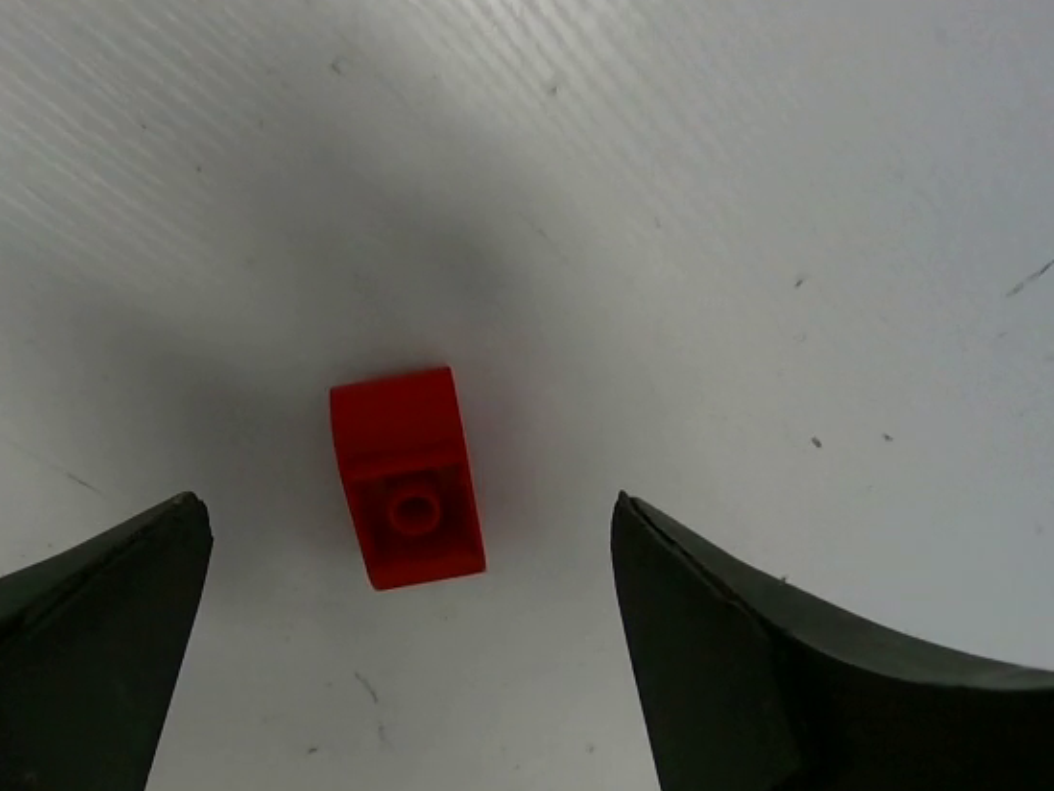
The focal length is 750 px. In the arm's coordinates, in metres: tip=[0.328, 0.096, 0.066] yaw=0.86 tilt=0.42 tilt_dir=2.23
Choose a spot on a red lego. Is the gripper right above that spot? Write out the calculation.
Red lego: pixel (398, 436)
Spot straight below the gripper: (400, 421)
Error right in the picture ≈ -0.001 m
Error up in the picture ≈ -0.003 m
Picture right, in the arm's axes = (cos(yaw), sin(yaw)) = (cos(0.86), sin(0.86)) = (0.652, 0.758)
Picture up, in the arm's axes = (-sin(yaw), cos(yaw)) = (-0.758, 0.652)
Move = error right · picture right + error up · picture up = -0.001 · (0.652, 0.758) + (-0.003) · (-0.758, 0.652) = (0.002, -0.003) m
New position = tip + move = (0.328, 0.096) + (0.002, -0.003) = (0.330, 0.093) m
Length of the move = √(0.002² + (-0.003)²) = 0.004 m
Lined up (within 0.02 m)? 0.004 < 0.02, so yes
